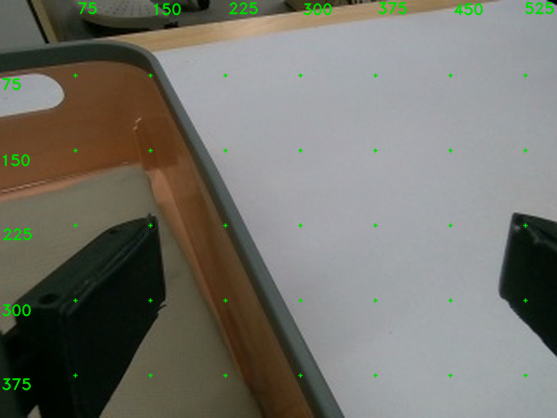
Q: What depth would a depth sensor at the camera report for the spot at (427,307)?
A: Depth: 8.4 inches.
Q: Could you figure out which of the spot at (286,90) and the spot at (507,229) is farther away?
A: That's the spot at (286,90).
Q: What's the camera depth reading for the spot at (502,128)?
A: Approximately 13.2 inches.
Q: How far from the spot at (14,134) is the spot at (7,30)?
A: ~48.7 inches
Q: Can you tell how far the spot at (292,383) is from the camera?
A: Roughly 4.2 inches.
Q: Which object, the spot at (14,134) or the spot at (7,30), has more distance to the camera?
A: The farther one is the spot at (7,30).
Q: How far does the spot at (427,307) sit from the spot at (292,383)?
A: Somewhere around 5.3 inches.
